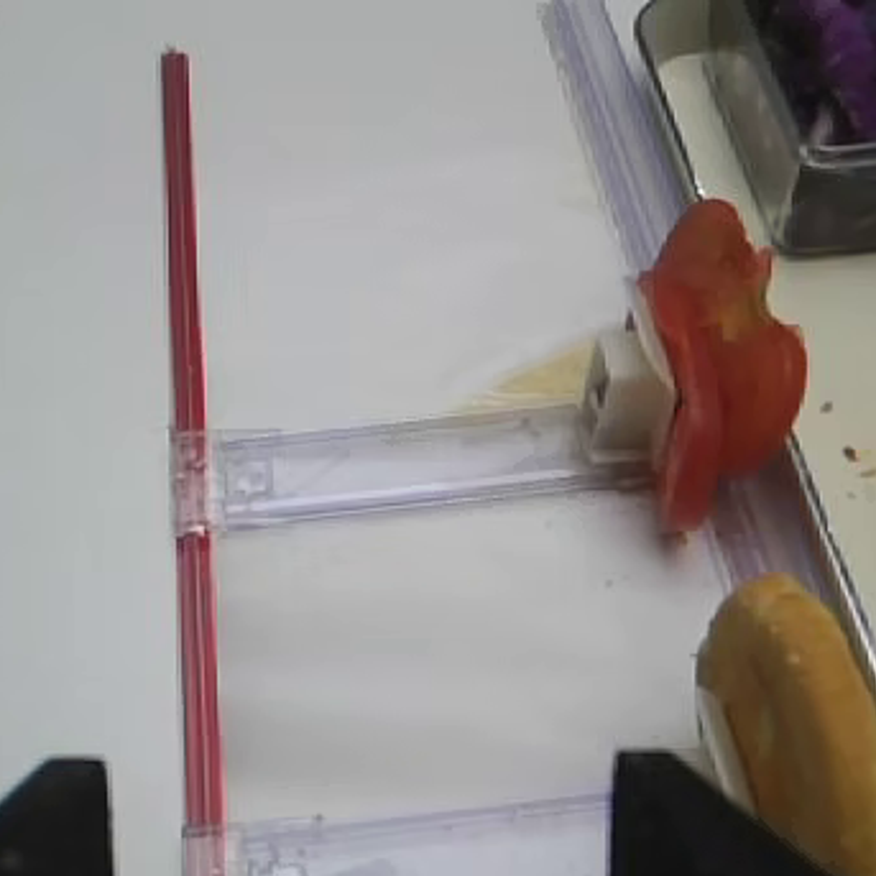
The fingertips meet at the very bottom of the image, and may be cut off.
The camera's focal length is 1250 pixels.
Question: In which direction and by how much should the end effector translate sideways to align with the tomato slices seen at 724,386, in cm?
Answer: My estimate is 9.3 centimeters to the right.

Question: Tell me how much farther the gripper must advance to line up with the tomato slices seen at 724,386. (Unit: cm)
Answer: Around 20.0 centimeters forward.

